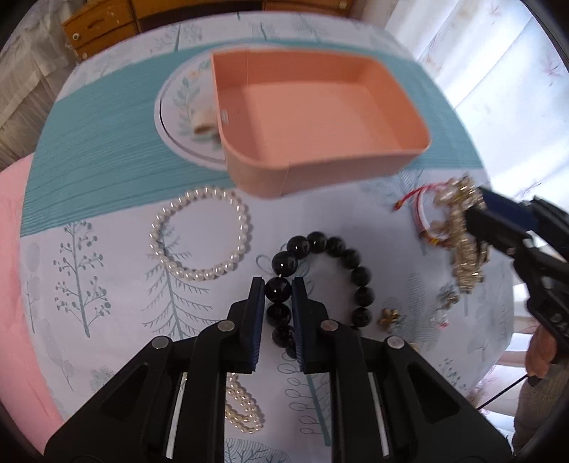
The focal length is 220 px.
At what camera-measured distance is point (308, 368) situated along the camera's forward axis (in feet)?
0.209

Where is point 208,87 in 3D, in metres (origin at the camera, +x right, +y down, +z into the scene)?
(-0.075, -0.144, 0.191)

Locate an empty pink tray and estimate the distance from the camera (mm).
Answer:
(320, 107), 195 mm

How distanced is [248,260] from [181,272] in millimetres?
50

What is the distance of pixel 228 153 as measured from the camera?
0.127m

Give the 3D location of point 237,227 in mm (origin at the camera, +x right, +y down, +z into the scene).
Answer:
(-30, 2, 158)

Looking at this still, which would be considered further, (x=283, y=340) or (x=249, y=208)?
(x=249, y=208)

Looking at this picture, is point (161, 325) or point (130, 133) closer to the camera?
point (161, 325)

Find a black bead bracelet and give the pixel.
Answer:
[359,277]

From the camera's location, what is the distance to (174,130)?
0.569 ft

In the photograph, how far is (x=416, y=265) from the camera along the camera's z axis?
166 millimetres

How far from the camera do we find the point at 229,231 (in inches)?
6.15

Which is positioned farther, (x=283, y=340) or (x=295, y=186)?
(x=295, y=186)

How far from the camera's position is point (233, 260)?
0.485ft

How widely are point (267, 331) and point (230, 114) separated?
0.601 feet

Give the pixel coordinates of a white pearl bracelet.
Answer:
(199, 233)

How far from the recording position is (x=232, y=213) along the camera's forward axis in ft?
0.524

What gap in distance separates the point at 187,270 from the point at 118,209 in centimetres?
8.4

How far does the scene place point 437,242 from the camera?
0.167 meters

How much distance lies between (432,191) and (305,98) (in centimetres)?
16.4
